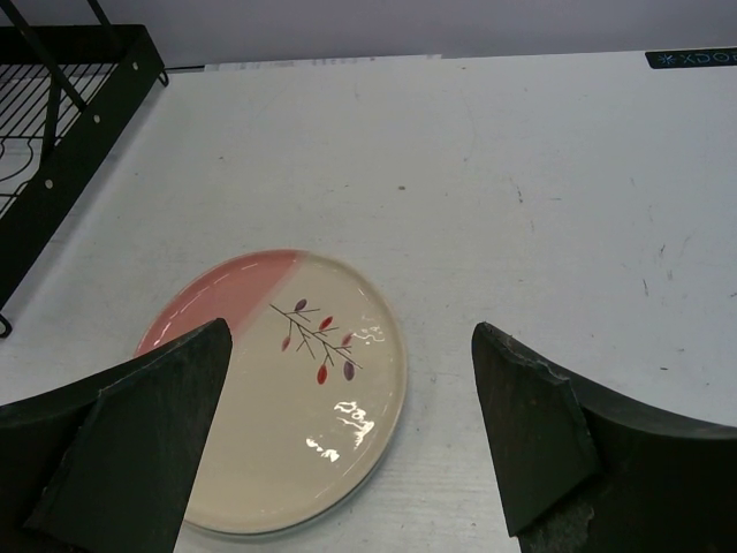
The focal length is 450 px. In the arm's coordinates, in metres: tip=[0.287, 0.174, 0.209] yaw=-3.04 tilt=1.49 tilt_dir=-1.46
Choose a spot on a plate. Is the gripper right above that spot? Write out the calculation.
Plate: pixel (305, 419)
Spot straight below the gripper: (396, 467)
Gap right in the picture ≈ -0.060 m
Gap up in the picture ≈ 0.029 m
Picture right, in the arm's axes = (cos(yaw), sin(yaw)) = (cos(-3.04), sin(-3.04)) = (-0.995, -0.101)
Picture up, in the arm's axes = (-sin(yaw), cos(yaw)) = (0.101, -0.995)
Move = gap right × picture right + gap up × picture up = -0.060 × (-0.995, -0.101) + 0.029 × (0.101, -0.995) = (0.063, -0.023) m
Goal = tip + move = (0.287, 0.174) + (0.063, -0.023) = (0.350, 0.151) m
Distance to move = √(0.063² + (-0.023)²) = 0.067 m
Lined up (within 0.02 m)? 0.067 ≥ 0.02, so no
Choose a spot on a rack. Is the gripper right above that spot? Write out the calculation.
Rack: pixel (52, 141)
Spot straight below the gripper: (396, 467)
Gap right in the picture ≈ -0.319 m
Gap up in the picture ≈ 0.289 m
Picture right, in the arm's axes = (cos(yaw), sin(yaw)) = (cos(-3.04), sin(-3.04)) = (-0.995, -0.101)
Picture up, in the arm's axes = (-sin(yaw), cos(yaw)) = (0.101, -0.995)
Move = gap right × picture right + gap up × picture up = -0.319 × (-0.995, -0.101) + 0.289 × (0.101, -0.995) = (0.347, -0.255) m
Goal = tip + move = (0.287, 0.174) + (0.347, -0.255) = (0.634, -0.081) m
Distance to move = √(0.347² + (-0.255)²) = 0.431 m
Lined up (within 0.02 m)? 0.431 ≥ 0.02, so no
